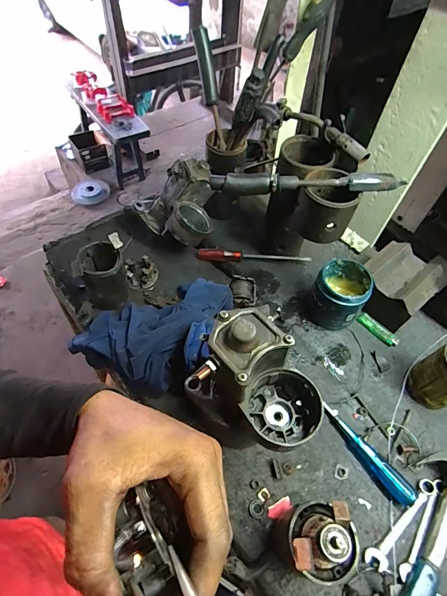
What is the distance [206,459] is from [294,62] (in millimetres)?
664

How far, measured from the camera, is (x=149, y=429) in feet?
0.685

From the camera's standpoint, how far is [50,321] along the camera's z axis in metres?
1.586

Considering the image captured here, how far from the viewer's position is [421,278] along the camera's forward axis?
1.956ft

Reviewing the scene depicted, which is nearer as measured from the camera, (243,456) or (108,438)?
(108,438)

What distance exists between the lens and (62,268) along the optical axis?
27.15 inches

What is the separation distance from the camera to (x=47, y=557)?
0.428 m

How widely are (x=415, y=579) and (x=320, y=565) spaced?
0.164m

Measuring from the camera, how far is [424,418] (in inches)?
21.76

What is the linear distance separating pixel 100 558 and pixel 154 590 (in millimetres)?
37

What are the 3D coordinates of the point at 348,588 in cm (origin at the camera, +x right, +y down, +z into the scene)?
(15.6, 36.3, 42.6)

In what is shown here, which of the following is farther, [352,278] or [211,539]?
[352,278]

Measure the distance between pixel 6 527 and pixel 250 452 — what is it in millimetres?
348

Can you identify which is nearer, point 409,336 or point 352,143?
point 352,143

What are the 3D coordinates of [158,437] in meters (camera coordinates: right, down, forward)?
(-0.039, 0.084, 0.204)

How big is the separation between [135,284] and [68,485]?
533 mm

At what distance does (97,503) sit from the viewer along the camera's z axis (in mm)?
177

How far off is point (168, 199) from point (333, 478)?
1.849 feet

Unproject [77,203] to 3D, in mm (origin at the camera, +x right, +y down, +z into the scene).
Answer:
(-1048, -681, 2442)

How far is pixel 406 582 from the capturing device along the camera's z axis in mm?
424

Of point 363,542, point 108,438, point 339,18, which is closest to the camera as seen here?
point 108,438

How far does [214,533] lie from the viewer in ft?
0.596

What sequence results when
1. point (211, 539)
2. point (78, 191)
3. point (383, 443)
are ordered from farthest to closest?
1. point (78, 191)
2. point (383, 443)
3. point (211, 539)
